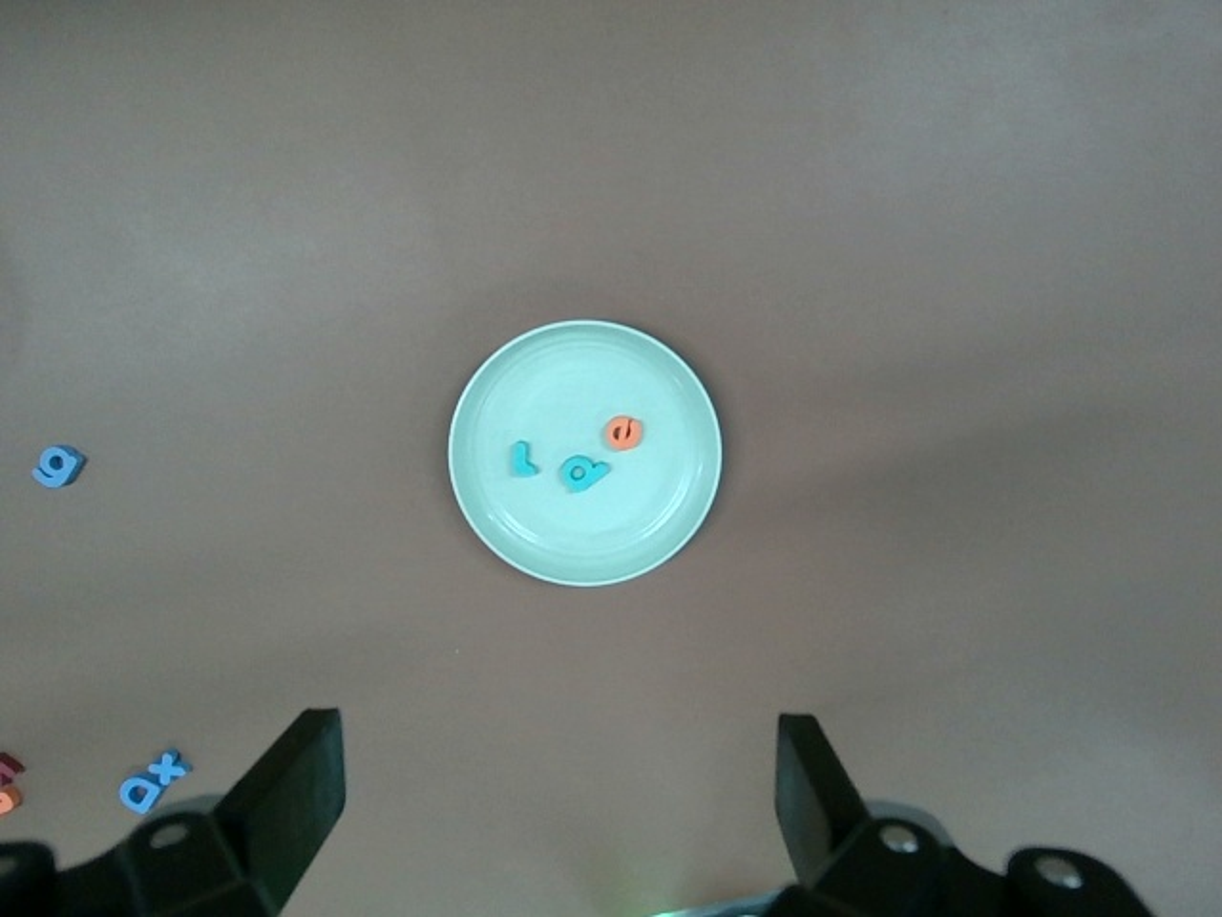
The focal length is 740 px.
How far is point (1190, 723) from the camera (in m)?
0.63
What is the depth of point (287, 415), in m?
0.55
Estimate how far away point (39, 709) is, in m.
0.60
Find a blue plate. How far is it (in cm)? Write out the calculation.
Pixel: (575, 507)
Opposite edges: (449, 453), (720, 453)
Size in pixels = 720 - 449 = 271 px
Physical size ≈ 19.8 cm
Depth = focal length × physical size / size in pixels = 740 × 19.8 / 271 = 54.1 cm
